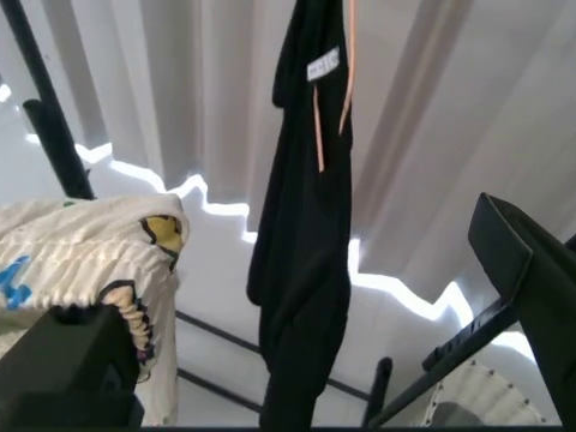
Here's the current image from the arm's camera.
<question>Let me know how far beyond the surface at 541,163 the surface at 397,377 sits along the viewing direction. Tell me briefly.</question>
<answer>27.2 centimetres, approximately.</answer>
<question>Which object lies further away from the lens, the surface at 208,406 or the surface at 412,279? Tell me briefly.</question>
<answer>The surface at 412,279 is deeper.</answer>
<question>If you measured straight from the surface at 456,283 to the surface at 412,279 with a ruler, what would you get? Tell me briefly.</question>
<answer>Around 13.4 centimetres.</answer>
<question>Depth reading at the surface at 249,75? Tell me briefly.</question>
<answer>It's 96.0 centimetres away.</answer>
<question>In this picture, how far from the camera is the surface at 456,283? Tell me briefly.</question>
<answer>I'd estimate 118.5 centimetres.</answer>
